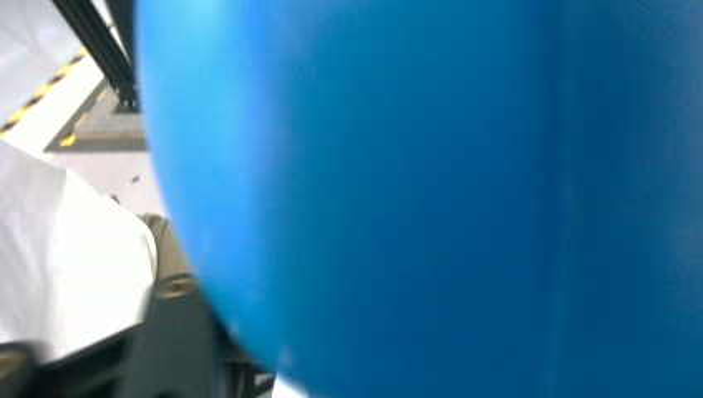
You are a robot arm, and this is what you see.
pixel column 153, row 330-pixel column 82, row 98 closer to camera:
pixel column 153, row 330
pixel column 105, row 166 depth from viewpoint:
139 cm
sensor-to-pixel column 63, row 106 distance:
166 cm
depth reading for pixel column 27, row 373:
6 cm
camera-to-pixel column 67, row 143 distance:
148 cm
